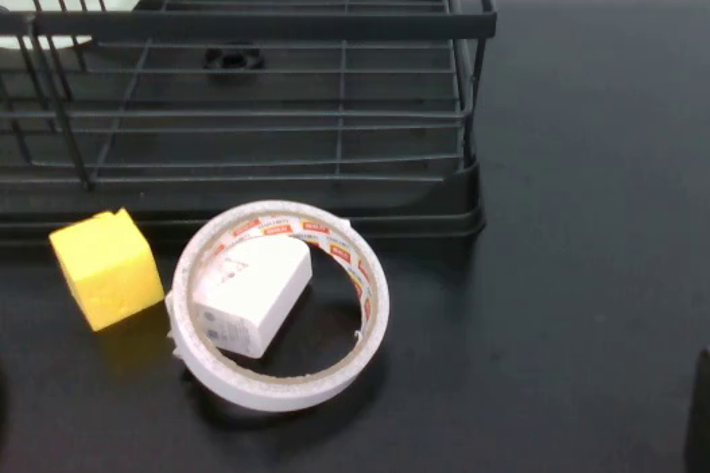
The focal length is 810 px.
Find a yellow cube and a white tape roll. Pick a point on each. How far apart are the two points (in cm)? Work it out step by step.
Yellow cube: at (103, 252), depth ≈ 38.6 cm
White tape roll: at (249, 390), depth ≈ 34.0 cm
Offset across the image ≈ 9.5 cm
Depth offset = 38.6 - 34.0 = 4.6 cm
Distance = √(offset across the image² + depth offset²) = √(9.5² + 4.6²) = 10.6 cm
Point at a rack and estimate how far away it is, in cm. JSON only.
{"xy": [315, 81], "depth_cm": 54.5}
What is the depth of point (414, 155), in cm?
48.9
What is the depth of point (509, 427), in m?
0.360
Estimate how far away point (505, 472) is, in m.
0.344
